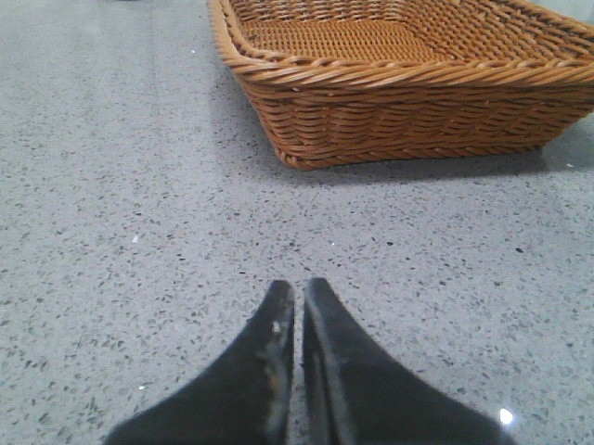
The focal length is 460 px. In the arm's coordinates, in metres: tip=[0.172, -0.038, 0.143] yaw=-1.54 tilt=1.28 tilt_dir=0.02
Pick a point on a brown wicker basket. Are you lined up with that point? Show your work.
Brown wicker basket: pixel (355, 81)
Where the gripper would land, going straight down: (282, 417)
Gap right in the image ≈ 0.024 m
Gap up in the image ≈ 0.120 m
Image right, in the arm's axes = (cos(yaw), sin(yaw)) = (cos(-1.54), sin(-1.54)) = (0.031, -1.000)
Image up, in the arm's axes = (-sin(yaw), cos(yaw)) = (1.000, 0.031)
Move = gap right × image right + gap up × image up = 0.024 × (0.031, -1.000) + 0.120 × (1.000, 0.031) = (0.121, -0.020) m
Target = tip + move = (0.172, -0.038) + (0.121, -0.020) = (0.293, -0.058) m
Length of the move = √(0.121² + (-0.020)²) = 0.123 m
Lined up (within 0.02 m)? 0.123 ≥ 0.02, so no
